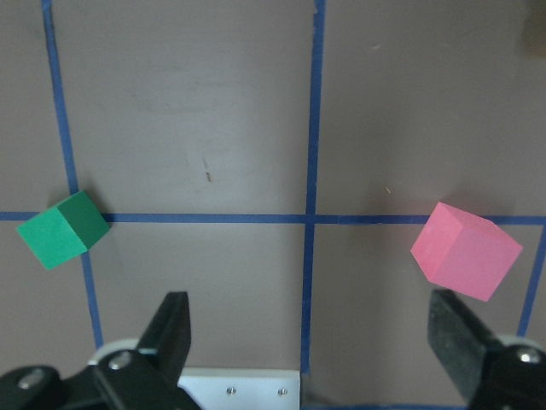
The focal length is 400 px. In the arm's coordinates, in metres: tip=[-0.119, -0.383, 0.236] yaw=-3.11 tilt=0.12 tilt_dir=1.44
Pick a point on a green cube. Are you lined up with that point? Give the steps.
Green cube: pixel (65, 231)
Where the gripper would land: (301, 163)
Gap right in the picture ~ -0.214 m
Gap up in the picture ~ -0.047 m
Picture right, in the arm's axes = (cos(yaw), sin(yaw)) = (cos(-3.11), sin(-3.11)) = (-1.000, -0.032)
Picture up, in the arm's axes = (-sin(yaw), cos(yaw)) = (0.032, -1.000)
Move = gap right * picture right + gap up * picture up = -0.214 * (-1.000, -0.032) + (-0.047) * (0.032, -1.000) = (0.212, 0.054) m
New position = tip + move = (-0.119, -0.383) + (0.212, 0.054) = (0.093, -0.329) m
Distance to move = sqrt(0.212**2 + 0.054**2) = 0.219 m
Lined up (within 0.02 m)? 0.219 >= 0.02, so no
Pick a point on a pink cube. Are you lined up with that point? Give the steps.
Pink cube: pixel (463, 252)
Where the gripper would land: (301, 163)
Gap right in the picture ~ 0.140 m
Gap up in the picture ~ -0.066 m
Picture right, in the arm's axes = (cos(yaw), sin(yaw)) = (cos(-3.11), sin(-3.11)) = (-1.000, -0.032)
Picture up, in the arm's axes = (-sin(yaw), cos(yaw)) = (0.032, -1.000)
Move = gap right * picture right + gap up * picture up = 0.140 * (-1.000, -0.032) + (-0.066) * (0.032, -1.000) = (-0.142, 0.062) m
New position = tip + move = (-0.119, -0.383) + (-0.142, 0.062) = (-0.261, -0.321) m
Distance to move = sqrt((-0.142)**2 + 0.062**2) = 0.155 m
Lined up (within 0.02 m)? 0.155 >= 0.02, so no
